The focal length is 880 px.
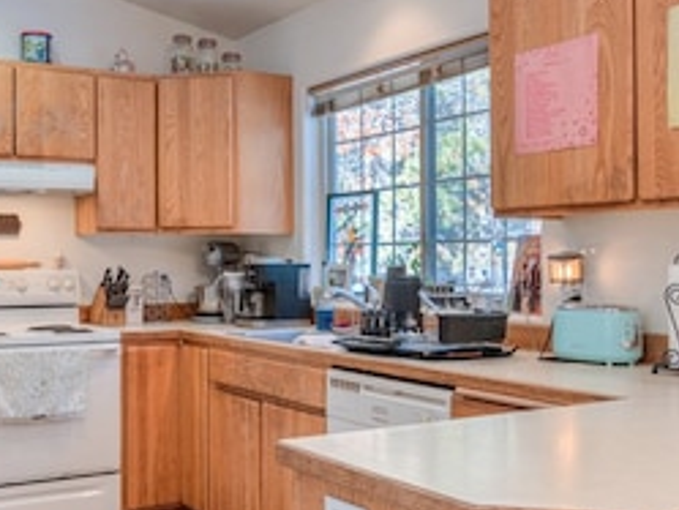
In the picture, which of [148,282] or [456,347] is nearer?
[456,347]

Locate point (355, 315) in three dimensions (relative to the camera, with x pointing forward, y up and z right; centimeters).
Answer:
(378, -26, 6)

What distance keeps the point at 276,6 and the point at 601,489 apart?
11.7 feet

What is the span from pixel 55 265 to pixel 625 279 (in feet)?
9.06

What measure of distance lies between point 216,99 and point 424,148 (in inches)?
44.6

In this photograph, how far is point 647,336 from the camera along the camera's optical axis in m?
2.78

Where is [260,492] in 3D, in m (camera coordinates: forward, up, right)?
(3.49, -0.94, -0.32)

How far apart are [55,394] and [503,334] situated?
6.14 feet

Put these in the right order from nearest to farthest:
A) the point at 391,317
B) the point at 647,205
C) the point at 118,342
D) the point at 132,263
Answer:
the point at 647,205 < the point at 391,317 < the point at 118,342 < the point at 132,263

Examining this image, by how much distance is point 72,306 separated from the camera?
4.34 metres

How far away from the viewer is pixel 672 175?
92.3 inches

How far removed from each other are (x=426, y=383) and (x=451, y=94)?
1442 mm

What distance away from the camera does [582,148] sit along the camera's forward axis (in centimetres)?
258

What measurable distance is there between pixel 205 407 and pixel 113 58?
1905mm

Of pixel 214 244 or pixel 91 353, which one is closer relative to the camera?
pixel 91 353

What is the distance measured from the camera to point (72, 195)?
4340 millimetres

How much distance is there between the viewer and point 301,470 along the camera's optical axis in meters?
1.47

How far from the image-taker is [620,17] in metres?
2.45

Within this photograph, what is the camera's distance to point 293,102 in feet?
14.5

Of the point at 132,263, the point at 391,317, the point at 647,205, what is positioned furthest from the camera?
the point at 132,263

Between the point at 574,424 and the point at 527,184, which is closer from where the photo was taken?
the point at 574,424

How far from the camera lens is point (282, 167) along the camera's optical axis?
14.4ft

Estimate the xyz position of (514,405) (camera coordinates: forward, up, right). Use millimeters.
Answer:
(2370, -396, 453)
